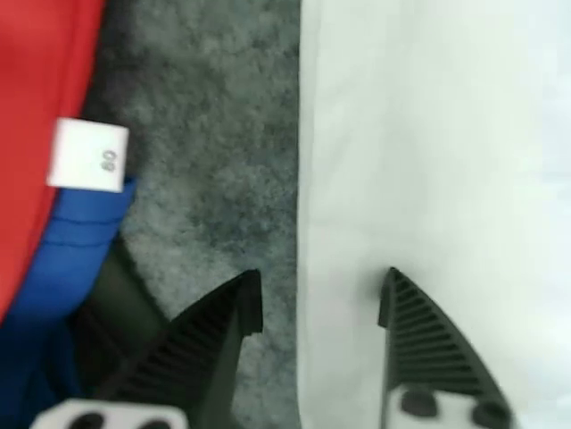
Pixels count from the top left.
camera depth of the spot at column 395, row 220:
13.1 centimeters.
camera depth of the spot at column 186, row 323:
10.2 centimeters.
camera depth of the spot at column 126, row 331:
12.8 centimeters.
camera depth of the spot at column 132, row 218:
12.5 centimeters.
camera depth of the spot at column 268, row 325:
14.1 centimeters.
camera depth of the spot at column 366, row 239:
13.3 centimeters.
